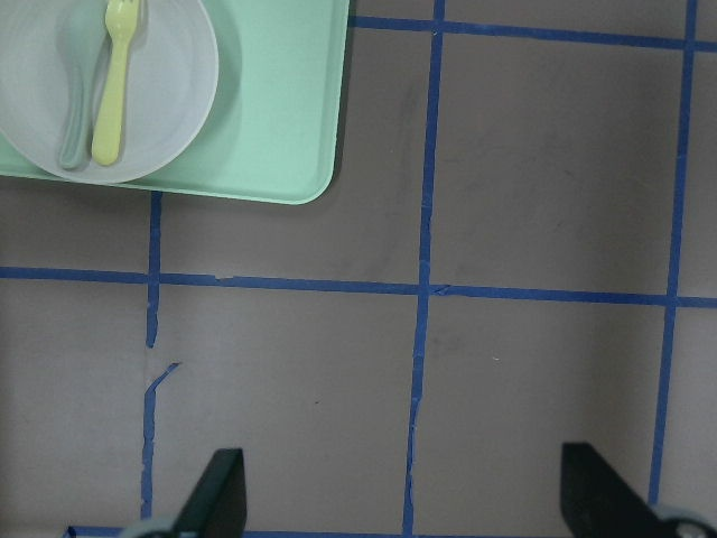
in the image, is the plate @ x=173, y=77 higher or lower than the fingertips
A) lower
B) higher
B
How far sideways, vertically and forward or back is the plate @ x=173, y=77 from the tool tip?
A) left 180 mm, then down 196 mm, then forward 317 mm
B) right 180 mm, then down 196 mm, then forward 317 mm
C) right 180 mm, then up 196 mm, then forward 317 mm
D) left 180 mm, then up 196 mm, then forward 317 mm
D
